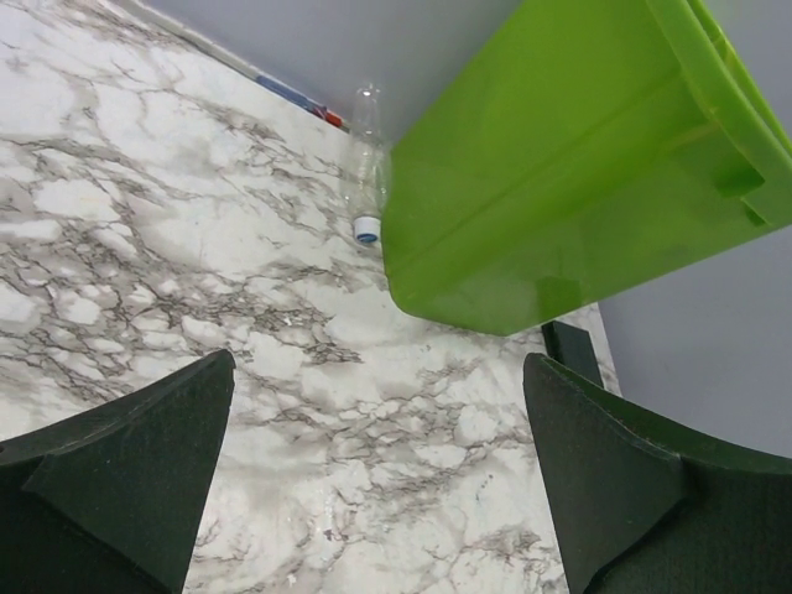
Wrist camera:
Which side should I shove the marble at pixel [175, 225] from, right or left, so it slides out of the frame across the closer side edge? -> right
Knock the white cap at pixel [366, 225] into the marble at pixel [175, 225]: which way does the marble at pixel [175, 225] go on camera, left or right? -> left
